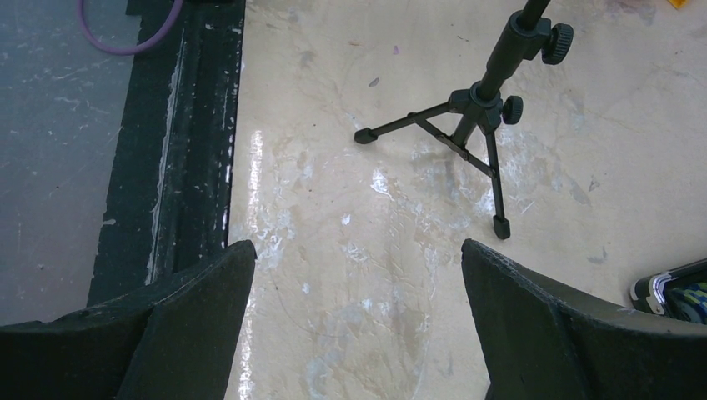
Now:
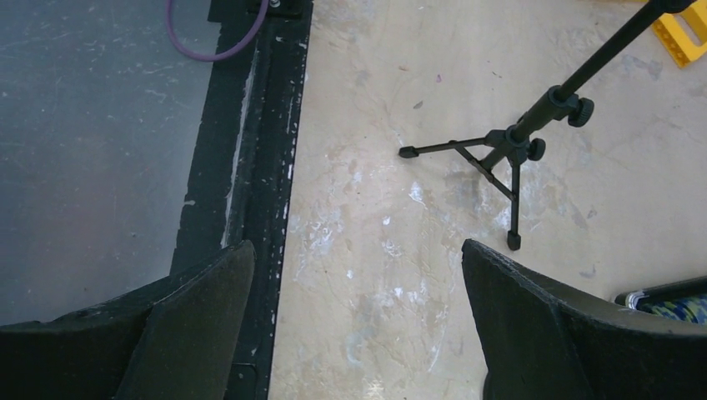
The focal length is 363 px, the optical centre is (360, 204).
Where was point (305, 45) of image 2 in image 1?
[239, 30]
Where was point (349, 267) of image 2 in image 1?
[305, 280]
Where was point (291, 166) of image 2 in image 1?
[229, 167]
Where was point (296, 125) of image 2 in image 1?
[233, 120]
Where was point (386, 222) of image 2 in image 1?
[345, 221]
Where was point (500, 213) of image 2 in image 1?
[483, 196]
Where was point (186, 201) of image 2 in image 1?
[105, 220]
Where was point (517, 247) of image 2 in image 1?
[506, 235]
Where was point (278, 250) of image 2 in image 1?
hidden
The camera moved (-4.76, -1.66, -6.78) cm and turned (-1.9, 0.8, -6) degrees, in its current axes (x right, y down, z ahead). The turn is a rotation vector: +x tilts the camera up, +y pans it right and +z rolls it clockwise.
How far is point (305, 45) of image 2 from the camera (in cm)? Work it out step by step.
Same point in image 1: (239, 30)
Lens distortion: small
Corrected for the turn = (239, 30) rotated by (1.9, -0.8, 6) degrees = (251, 2)
Disparity in x = 251 - 305 = -54 px
Pixels from centre = 251 - 360 = -109 px
Depth = (focal length * move right - pixels from centre * move ahead) / disparity = (363 * (-4.76) - (-109) * (-6.78)) / (-54) = (-1727.88 - 739.02) / (-54) = -2466.9 / (-54) = 45.7 cm
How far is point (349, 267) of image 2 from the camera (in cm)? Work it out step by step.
Same point in image 1: (305, 280)
Lens distortion: small
Corrected for the turn = (305, 280) rotated by (1.9, -0.8, 6) degrees = (293, 261)
Disparity in x = 293 - 349 = -56 px
Pixels from centre = 293 - 360 = -67 px
Depth = (focal length * move right - pixels from centre * move ahead) / disparity = (363 * (-4.76) - (-67) * (-6.78)) / (-56) = (-1727.88 - 454.26) / (-56) = -2182.14 / (-56) = 39.0 cm
